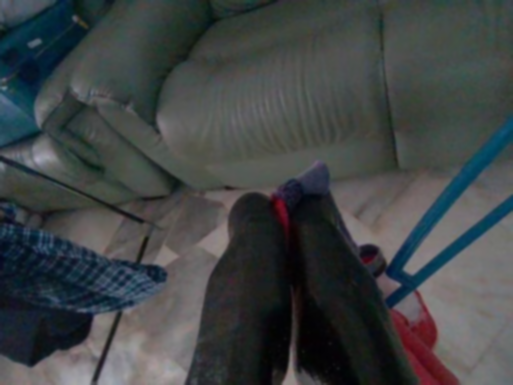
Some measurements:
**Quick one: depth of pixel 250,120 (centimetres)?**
Roughly 68.7 centimetres from the viewpoint.

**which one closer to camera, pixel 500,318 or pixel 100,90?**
Pixel 500,318 is the nearer one.

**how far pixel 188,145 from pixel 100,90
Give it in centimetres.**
Somewhere around 24.6 centimetres.

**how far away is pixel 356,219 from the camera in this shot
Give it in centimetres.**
Depth: 84.2 centimetres.

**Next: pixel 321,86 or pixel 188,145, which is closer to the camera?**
Pixel 321,86, it seems.

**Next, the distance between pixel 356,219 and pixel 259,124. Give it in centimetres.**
Somewhere around 37.1 centimetres.

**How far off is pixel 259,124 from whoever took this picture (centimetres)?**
It's roughly 68.3 centimetres from the lens.

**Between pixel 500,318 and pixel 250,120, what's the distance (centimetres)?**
63.3 centimetres

